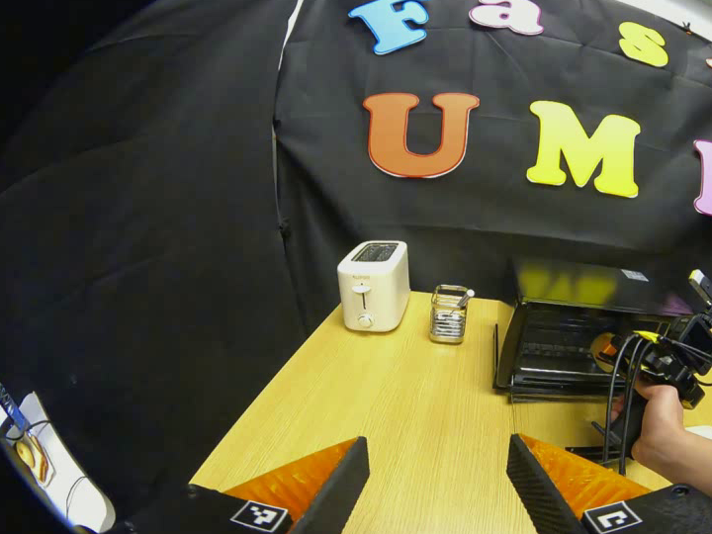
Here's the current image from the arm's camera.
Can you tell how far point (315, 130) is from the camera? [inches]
~32.4 inches
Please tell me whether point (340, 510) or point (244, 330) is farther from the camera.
Point (244, 330)
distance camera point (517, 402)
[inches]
~15.1 inches
